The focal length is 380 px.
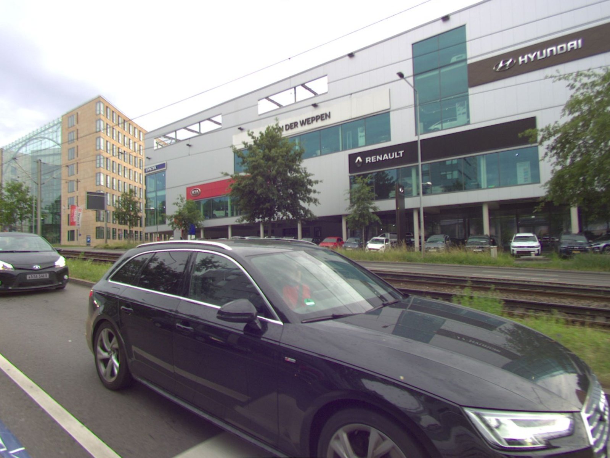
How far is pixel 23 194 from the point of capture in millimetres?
69008

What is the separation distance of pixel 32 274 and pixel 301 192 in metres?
25.5

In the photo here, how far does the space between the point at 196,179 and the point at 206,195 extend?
345 cm

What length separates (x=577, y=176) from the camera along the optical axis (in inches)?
751

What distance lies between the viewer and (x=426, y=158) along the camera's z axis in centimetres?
3539

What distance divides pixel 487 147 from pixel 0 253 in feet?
110

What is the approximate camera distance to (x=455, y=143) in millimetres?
33999

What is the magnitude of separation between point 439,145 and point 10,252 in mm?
33059

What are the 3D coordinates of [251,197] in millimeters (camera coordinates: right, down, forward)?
(-4600, -2613, 32108)

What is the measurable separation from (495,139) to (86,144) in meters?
74.8

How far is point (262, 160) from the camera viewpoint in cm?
3301

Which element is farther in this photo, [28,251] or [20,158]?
[20,158]

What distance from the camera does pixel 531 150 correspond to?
3075 cm

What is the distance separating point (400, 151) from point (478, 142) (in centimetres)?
677

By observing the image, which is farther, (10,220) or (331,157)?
(10,220)

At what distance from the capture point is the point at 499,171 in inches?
1262

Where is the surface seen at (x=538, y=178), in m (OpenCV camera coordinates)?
(18.11, -3.83, 30.44)

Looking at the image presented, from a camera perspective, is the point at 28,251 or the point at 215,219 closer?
the point at 28,251

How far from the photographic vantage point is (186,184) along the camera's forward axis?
188ft

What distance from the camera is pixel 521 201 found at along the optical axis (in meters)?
37.9

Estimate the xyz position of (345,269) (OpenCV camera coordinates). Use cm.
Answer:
(39, 38, 368)

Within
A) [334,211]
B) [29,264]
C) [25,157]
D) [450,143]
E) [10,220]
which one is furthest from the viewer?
[10,220]

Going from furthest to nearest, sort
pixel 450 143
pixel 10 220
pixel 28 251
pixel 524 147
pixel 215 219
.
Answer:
pixel 10 220 → pixel 215 219 → pixel 450 143 → pixel 524 147 → pixel 28 251
